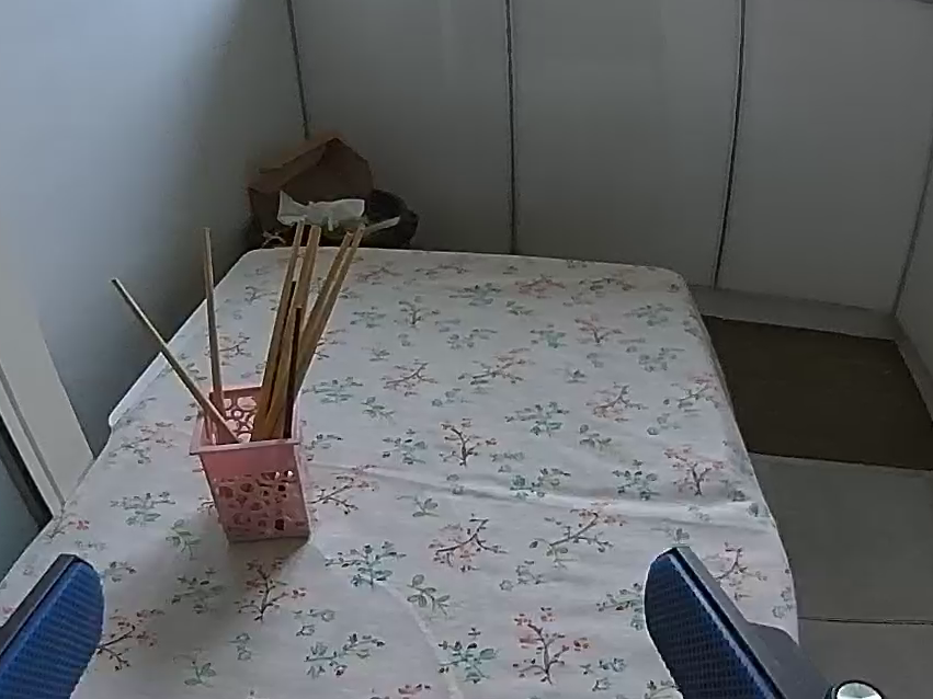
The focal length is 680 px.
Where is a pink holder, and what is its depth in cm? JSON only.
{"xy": [255, 478], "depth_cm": 47.6}
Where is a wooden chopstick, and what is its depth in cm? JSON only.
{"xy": [219, 423], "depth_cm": 49.3}
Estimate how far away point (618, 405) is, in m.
0.60
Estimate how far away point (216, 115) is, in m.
0.96
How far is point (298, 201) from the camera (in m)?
1.11
